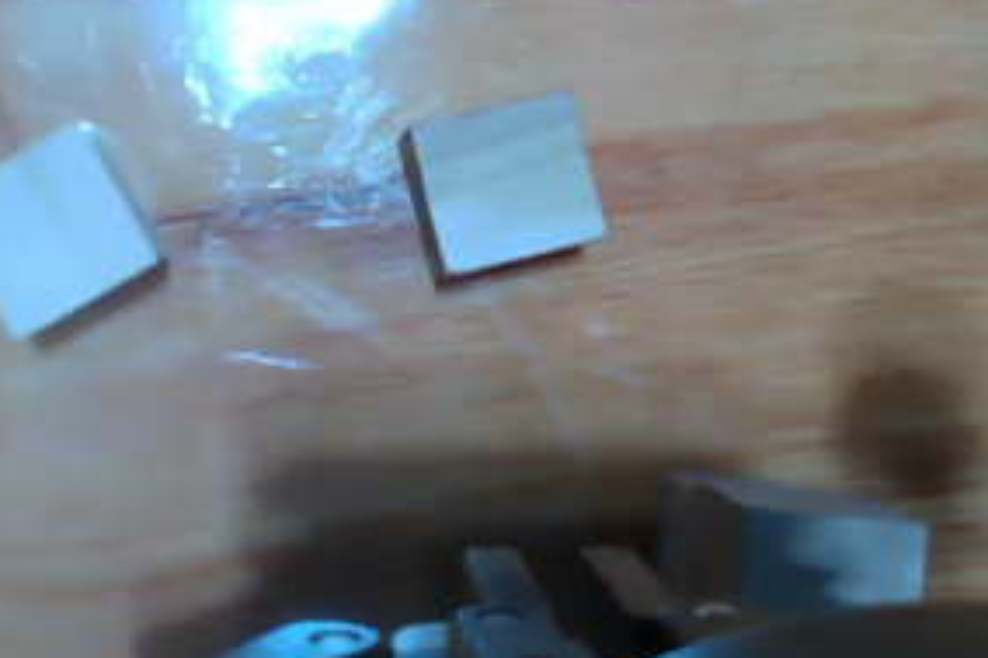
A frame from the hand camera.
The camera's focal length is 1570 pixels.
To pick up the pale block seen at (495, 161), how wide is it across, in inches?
Just about 1.2 inches.

